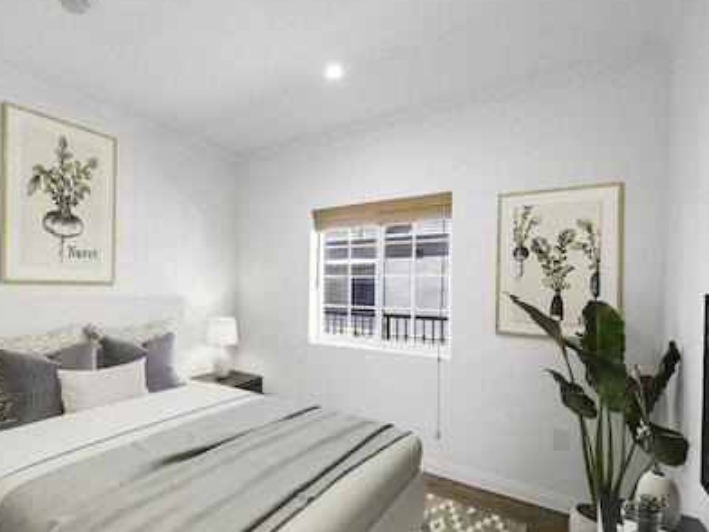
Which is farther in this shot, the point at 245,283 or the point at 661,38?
the point at 245,283

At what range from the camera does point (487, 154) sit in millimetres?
3143

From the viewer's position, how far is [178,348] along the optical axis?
11.1ft

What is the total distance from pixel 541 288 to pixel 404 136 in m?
1.48

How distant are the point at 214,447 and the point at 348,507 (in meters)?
0.67

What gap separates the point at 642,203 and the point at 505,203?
27.2 inches

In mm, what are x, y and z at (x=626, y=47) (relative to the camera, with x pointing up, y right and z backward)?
(1191, 1446, -2744)

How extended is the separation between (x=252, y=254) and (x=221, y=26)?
2.25 m

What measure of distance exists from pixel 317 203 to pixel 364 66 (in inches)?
52.2

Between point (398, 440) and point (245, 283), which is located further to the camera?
point (245, 283)

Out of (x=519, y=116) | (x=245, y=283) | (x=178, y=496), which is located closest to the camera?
(x=178, y=496)

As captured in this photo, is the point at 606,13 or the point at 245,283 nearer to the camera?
the point at 606,13

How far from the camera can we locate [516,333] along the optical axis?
9.78 feet

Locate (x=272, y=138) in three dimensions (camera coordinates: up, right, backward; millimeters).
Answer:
(1151, -784, -3869)

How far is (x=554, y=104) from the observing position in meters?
2.97

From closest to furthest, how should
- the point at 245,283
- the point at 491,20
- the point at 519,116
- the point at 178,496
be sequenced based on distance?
1. the point at 178,496
2. the point at 491,20
3. the point at 519,116
4. the point at 245,283

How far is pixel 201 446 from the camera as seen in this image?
70.9 inches

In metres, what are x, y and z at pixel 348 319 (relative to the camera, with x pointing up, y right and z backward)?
(-0.48, -0.10, -3.82)

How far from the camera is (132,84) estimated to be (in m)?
2.71

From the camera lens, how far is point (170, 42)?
2.30 m

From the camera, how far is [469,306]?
3.16 metres

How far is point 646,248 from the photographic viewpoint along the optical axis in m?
2.72

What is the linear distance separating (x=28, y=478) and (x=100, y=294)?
171 cm
